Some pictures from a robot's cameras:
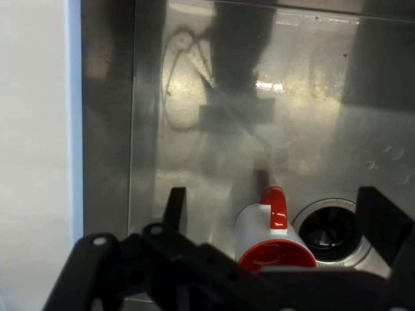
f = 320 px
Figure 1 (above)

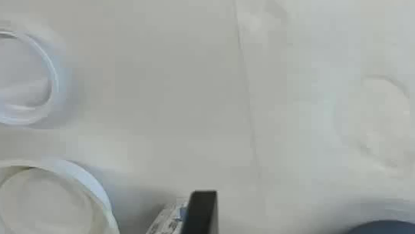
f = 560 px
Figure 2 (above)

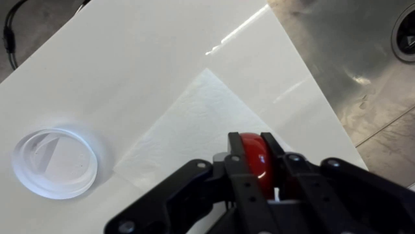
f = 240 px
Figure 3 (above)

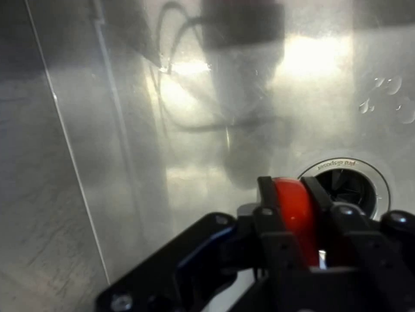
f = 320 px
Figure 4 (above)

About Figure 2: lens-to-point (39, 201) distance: 58 cm
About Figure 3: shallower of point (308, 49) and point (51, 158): point (51, 158)
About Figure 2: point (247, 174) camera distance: 54 cm
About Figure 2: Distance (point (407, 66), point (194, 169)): 22 cm
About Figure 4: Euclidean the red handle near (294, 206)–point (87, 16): 27 cm
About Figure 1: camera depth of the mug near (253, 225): 38 cm
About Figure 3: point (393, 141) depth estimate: 54 cm
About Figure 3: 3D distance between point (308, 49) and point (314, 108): 19 cm
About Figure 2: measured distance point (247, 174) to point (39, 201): 21 cm
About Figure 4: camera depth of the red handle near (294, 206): 14 cm
